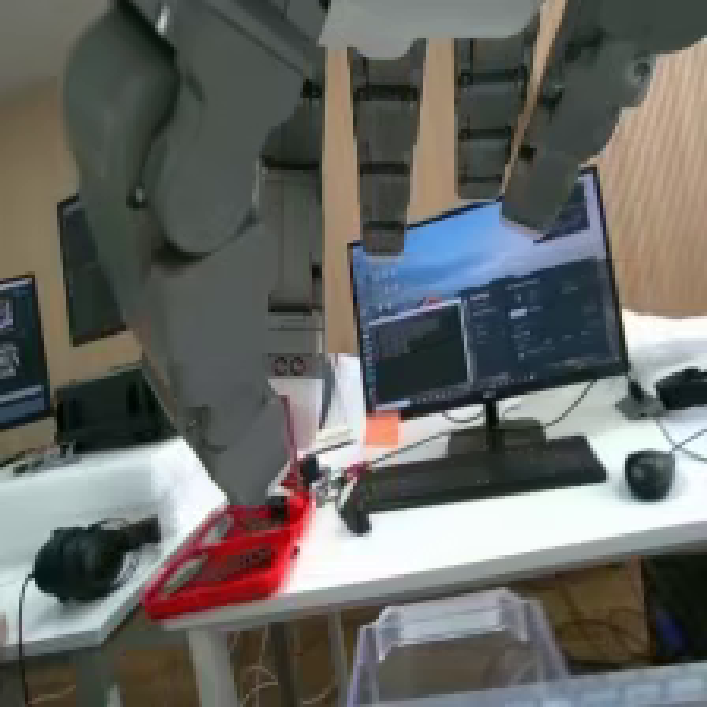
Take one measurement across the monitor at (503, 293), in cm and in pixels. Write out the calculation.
Real size ≈ 53.6 cm
Endpoints: (356, 326), (609, 271)
Size in the image = sqrt((609 - 356)^2 + (326 - 271)^2) = 259 px
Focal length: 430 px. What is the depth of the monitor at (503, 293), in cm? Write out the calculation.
Depth = focal length * real size / size in the image = 430 * 53.6 / 259 = 89.0 cm
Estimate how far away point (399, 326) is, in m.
0.986
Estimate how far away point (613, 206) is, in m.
2.299
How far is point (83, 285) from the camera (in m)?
1.268
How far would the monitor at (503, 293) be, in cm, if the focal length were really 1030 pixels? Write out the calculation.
Depth = focal length * real size / size in the image = 1030 * 53.6 / 259 = 213.2 cm
